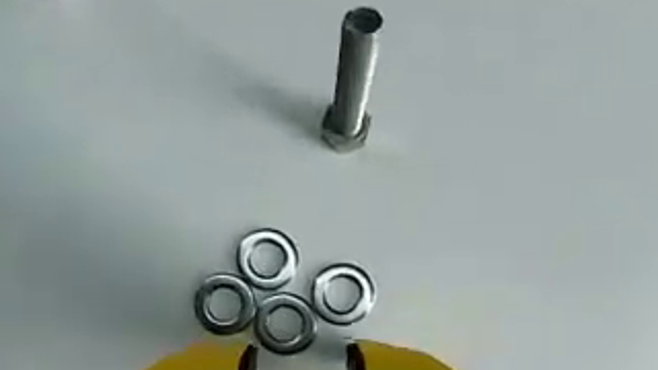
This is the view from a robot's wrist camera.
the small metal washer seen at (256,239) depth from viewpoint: 5.3in
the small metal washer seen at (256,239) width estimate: 0.8in
